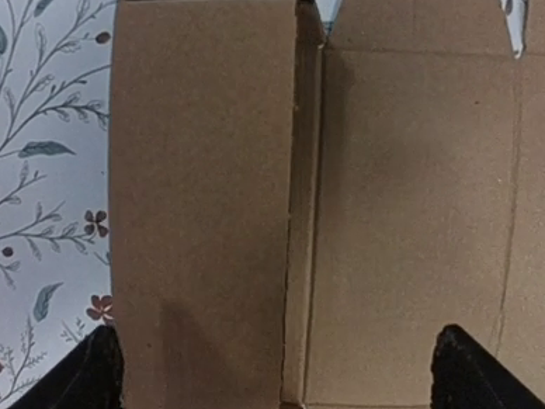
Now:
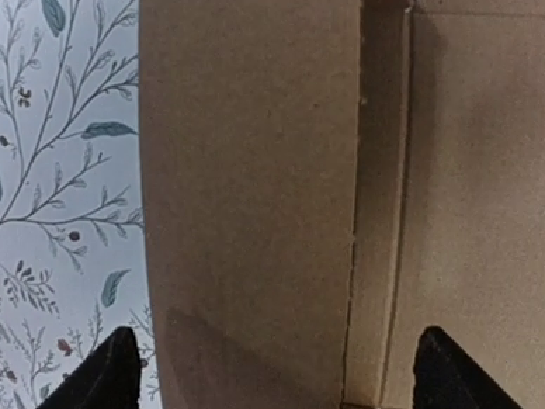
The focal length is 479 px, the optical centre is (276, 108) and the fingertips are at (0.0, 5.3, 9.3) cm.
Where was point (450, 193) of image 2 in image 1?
[356, 203]
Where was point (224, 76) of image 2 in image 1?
[185, 90]
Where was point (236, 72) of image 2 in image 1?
[195, 87]
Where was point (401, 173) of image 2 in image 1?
[313, 186]
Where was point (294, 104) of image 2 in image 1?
[242, 112]
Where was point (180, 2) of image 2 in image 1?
[151, 29]
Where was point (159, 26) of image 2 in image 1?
[132, 48]
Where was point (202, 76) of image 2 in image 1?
[167, 90]
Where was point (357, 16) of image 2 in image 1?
[293, 47]
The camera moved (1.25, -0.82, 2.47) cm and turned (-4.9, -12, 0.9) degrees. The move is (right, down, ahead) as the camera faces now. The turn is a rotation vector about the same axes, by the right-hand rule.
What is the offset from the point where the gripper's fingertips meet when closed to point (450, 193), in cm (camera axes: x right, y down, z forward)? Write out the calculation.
Match in image 1: (356, 203)
Lens distortion: large, but it has little effect on this depth
Without the rotation = (356, 203) rotated by (4.9, 12, -0.9) degrees = (464, 163)
Disparity in y = 163 - 193 = -30 px
Pixels from centre = 163 - 108 = 55 px
Depth = (focal length · move down - pixels from centre · move ahead) / disparity = (479 · (-0.82) - 55 · 2.47) / (-30) = (-392.78 - 135.85) / (-30) = -528.63 / (-30) = 17.6 cm
Right of the camera ≈ 6.7 cm
Down from the camera ≈ 3.3 cm
From the fingertips = (right, down, depth) - fingertips = (6.7, 3.3, 17.6) - (0.0, 5.3, 9.3) = (6.7, -2.0, 8.3) cm
Between the fingers? no
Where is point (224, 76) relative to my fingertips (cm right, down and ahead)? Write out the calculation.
Match in image 1: (185, 90)
Lens distortion: small
Without the rotation = (185, 90) rotated by (4.9, 12, -0.9) degrees = (286, 50)
Disparity in x = 286 - 224 = 62 px
Pixels from centre = 286 - 276 = 10 px
Depth = (focal length · move right - pixels from centre · move ahead) / disparity = (479 · 1.25 - 10 · 2.47) / 62 = (598.75 - 24.7) / 62 = 574.05 / 62 = 9.3 cm
Right of the camera = (x - centre x) · depth / focal length = (224 - 276) · 9.3 / 479 = -1.0 cm
Down from the camera = (y - centre y) · depth / focal length = (76 - 108) · 9.3 / 479 = -0.6 cm
From the fingertips = (right, down, depth) - fingertips = (-1.0, -0.6, 9.3) - (0.0, 5.3, 9.3) = (-1.0, -5.9, 0.0) cm
Between the fingers? no
